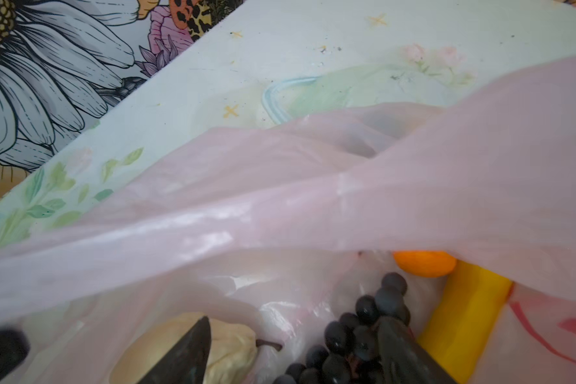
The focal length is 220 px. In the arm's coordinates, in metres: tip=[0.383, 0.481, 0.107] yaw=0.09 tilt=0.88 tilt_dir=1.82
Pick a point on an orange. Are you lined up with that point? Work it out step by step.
Orange: pixel (428, 264)
Spot straight below the gripper: (313, 318)
Offset right in the image ≈ 0.084 m
Offset up in the image ≈ 0.035 m
Image right, in the arm's axes = (cos(yaw), sin(yaw)) = (cos(0.09), sin(0.09)) = (0.996, 0.090)
Image up, in the arm's axes = (-sin(yaw), cos(yaw)) = (-0.090, 0.996)
Move = offset right · image right + offset up · image up = 0.084 · (0.996, 0.090) + 0.035 · (-0.090, 0.996) = (0.081, 0.042) m
Goal = tip + move = (0.383, 0.481) + (0.081, 0.042) = (0.464, 0.523) m
Distance to move = √(0.081² + 0.042²) = 0.091 m
Lined up (within 0.02 m)? 0.091 ≥ 0.02, so no
